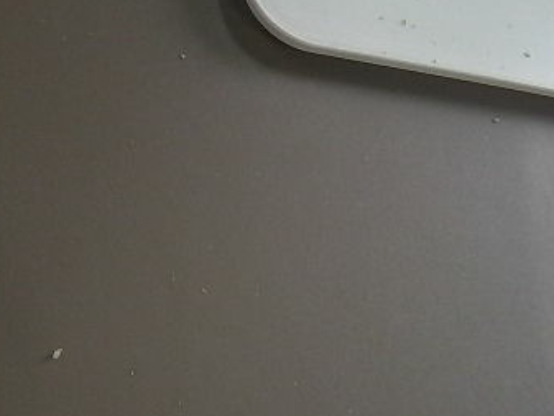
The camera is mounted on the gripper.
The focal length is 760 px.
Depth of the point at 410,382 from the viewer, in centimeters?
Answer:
33.2 centimeters
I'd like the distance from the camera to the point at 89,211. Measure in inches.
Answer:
11.9 inches
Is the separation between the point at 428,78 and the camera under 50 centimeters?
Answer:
yes
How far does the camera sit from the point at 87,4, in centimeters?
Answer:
32.6 centimeters
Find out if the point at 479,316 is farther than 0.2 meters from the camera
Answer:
yes
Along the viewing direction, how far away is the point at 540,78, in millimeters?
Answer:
401 millimeters
